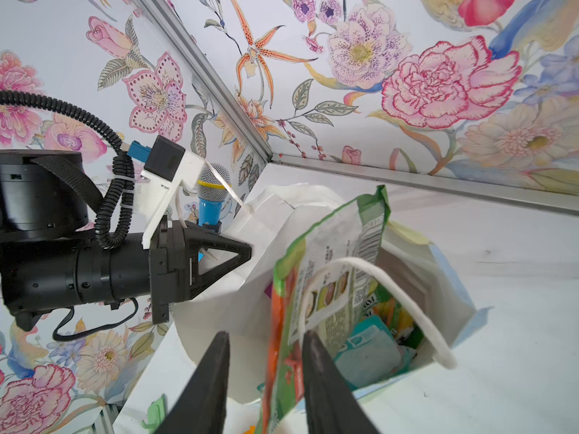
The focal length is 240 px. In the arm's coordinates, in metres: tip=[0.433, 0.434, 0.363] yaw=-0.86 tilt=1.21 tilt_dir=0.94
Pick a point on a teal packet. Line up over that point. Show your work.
Teal packet: at (368, 353)
Where the gripper would land: (393, 393)
Offset right in the picture ≈ 0.007 m (measured parallel to the ground, though from here the point appears left of the landing spot)
Offset up in the picture ≈ 0.023 m
Picture right, in the arm's axes = (cos(yaw), sin(yaw)) = (cos(-0.86), sin(-0.86)) = (0.652, -0.758)
Picture up, in the arm's axes = (-sin(yaw), cos(yaw)) = (0.758, 0.652)
Move = offset right × picture right + offset up × picture up = 0.007 × (0.652, -0.758) + 0.023 × (0.758, 0.652) = (0.022, 0.010) m
Goal = tip + move = (0.433, 0.434) + (0.022, 0.010) = (0.455, 0.444) m
Distance to move = √(0.022² + 0.010²) = 0.024 m
Lined up before moving (within 0.02 m)? 0.024 ≥ 0.02, so no
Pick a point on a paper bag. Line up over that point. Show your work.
Paper bag: at (278, 221)
Where the gripper would land: (393, 393)
Offset right in the picture ≈ -0.045 m
Offset up in the picture ≈ 0.142 m
Picture right, in the arm's axes = (cos(yaw), sin(yaw)) = (cos(-0.86), sin(-0.86)) = (0.652, -0.758)
Picture up, in the arm's axes = (-sin(yaw), cos(yaw)) = (0.758, 0.652)
Move = offset right × picture right + offset up × picture up = -0.045 × (0.652, -0.758) + 0.142 × (0.758, 0.652) = (0.078, 0.127) m
Goal = tip + move = (0.433, 0.434) + (0.078, 0.127) = (0.511, 0.561) m
Distance to move = √(0.078² + 0.127²) = 0.149 m
Lined up before moving (within 0.02 m)? 0.149 ≥ 0.02, so no
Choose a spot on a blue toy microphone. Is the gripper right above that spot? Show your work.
Blue toy microphone: at (211, 195)
Where the gripper would land: (393, 393)
Offset right in the picture ≈ -0.140 m
Offset up in the picture ≈ 0.209 m
Picture right, in the arm's axes = (cos(yaw), sin(yaw)) = (cos(-0.86), sin(-0.86)) = (0.652, -0.758)
Picture up, in the arm's axes = (-sin(yaw), cos(yaw)) = (0.758, 0.652)
Move = offset right × picture right + offset up × picture up = -0.140 × (0.652, -0.758) + 0.209 × (0.758, 0.652) = (0.067, 0.242) m
Goal = tip + move = (0.433, 0.434) + (0.067, 0.242) = (0.500, 0.676) m
Distance to move = √(0.067² + 0.242²) = 0.251 m
Lined up (within 0.02 m)? 0.251 ≥ 0.02, so no
